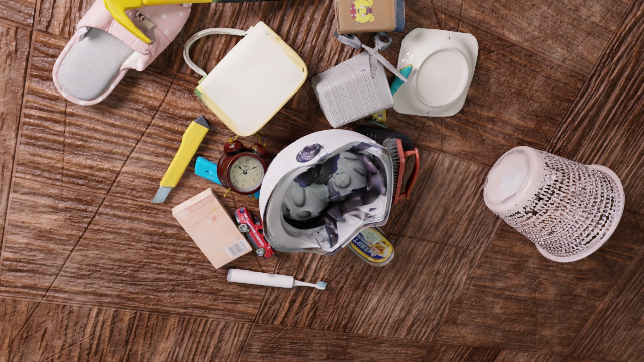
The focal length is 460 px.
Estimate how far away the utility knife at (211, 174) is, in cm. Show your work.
Opposite edges: (195, 164), (259, 196)
Physical size across the view ≈ 13.3 cm
Size in pixels = √((259 - 195)² + (196 - 164)²) = 72 px
Depth = focal length × physical size / size in pixels = 460 × 13.3 / 72 = 85.0 cm
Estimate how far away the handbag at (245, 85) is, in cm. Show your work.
Opposite edges: (198, 31), (278, 111)
Physical size across the view ≈ 18.6 cm
Size in pixels = √((278 - 198)² + (111 - 31)²) = 113 px
Depth = focal length × physical size / size in pixels = 460 × 18.6 / 113 = 75.7 cm
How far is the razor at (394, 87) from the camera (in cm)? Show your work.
Opposite edges: (408, 64), (381, 126)
Physical size across the view ≈ 12.6 cm
Size in pixels = √((408 - 381)² + (126 - 64)²) = 68 px
Depth = focal length × physical size / size in pixels = 460 × 12.6 / 68 = 85.2 cm
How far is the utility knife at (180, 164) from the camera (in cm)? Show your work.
Opposite edges: (204, 117), (155, 203)
Physical size across the view ≈ 17.5 cm
Size in pixels = √((204 - 155)² + (203 - 117)²) = 99 px
Depth = focal length × physical size / size in pixels = 460 × 17.5 / 99 = 81.3 cm
